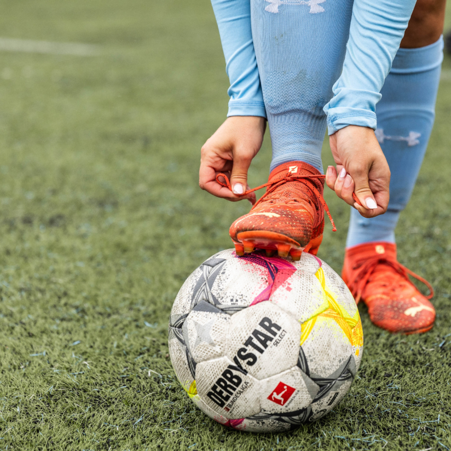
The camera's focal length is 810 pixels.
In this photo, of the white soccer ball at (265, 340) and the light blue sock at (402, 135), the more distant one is the light blue sock.
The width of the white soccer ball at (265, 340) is 8.8 inches.
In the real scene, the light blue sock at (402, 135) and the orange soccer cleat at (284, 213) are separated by 13.0 inches, point to point.
